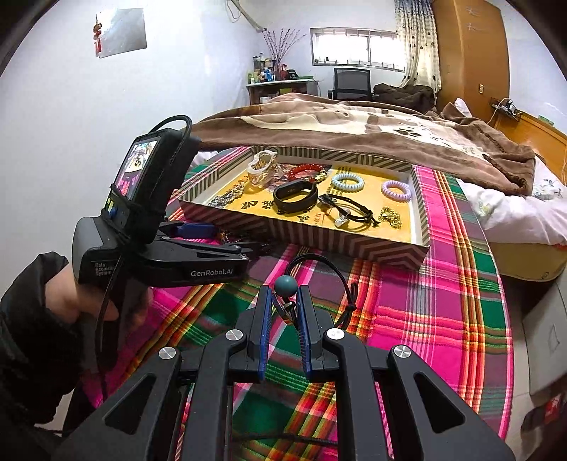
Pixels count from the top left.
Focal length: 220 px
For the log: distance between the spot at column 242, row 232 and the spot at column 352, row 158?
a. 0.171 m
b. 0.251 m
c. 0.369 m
b. 0.251 m

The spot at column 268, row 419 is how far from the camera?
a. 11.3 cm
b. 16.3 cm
a. 11.3 cm

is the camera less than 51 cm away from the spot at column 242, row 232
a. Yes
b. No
a. Yes

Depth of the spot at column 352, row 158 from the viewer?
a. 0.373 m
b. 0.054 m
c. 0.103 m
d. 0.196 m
a. 0.373 m

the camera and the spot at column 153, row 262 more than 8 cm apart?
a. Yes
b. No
a. Yes

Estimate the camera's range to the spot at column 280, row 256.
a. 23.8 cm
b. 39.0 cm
a. 23.8 cm

